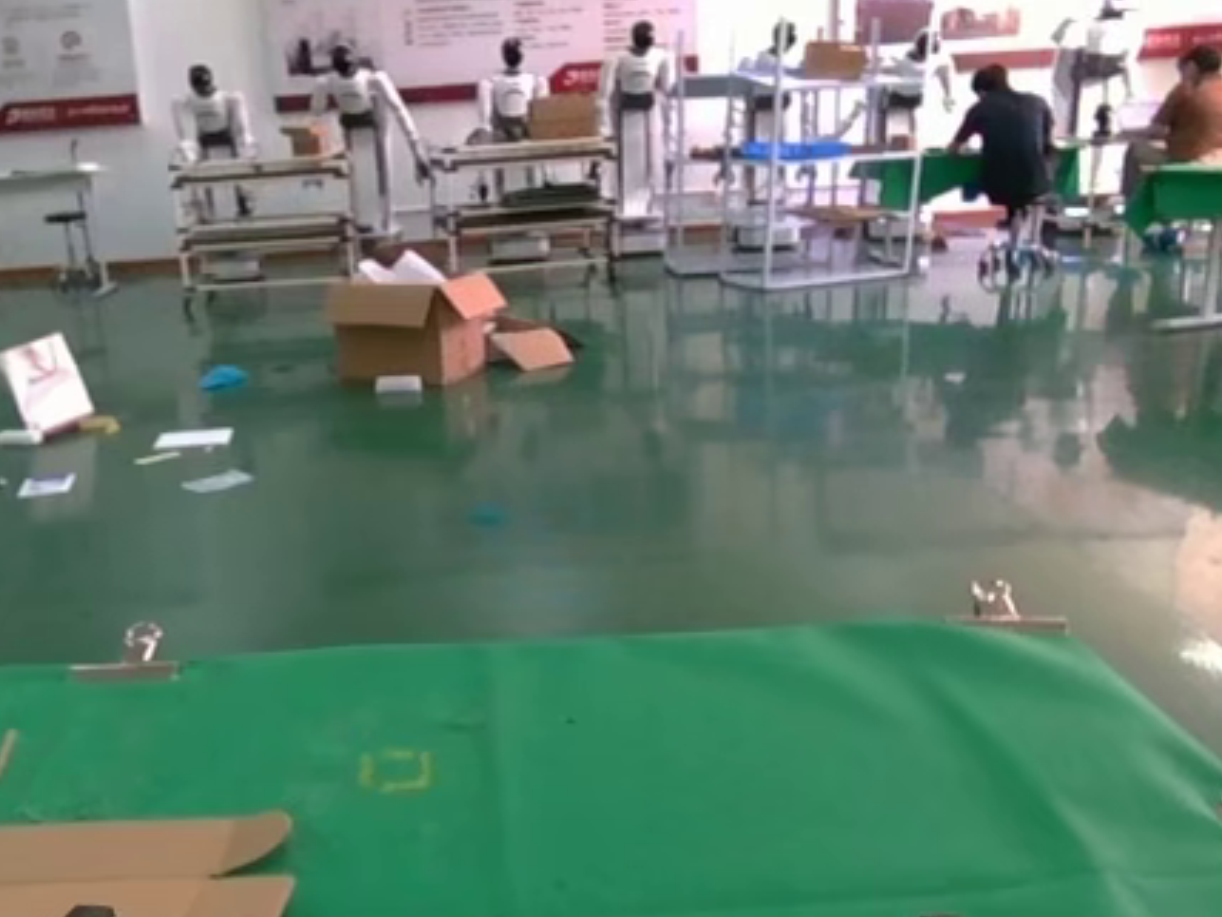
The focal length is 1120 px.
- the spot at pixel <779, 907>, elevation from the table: 0.0 cm
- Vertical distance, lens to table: 35.1 cm
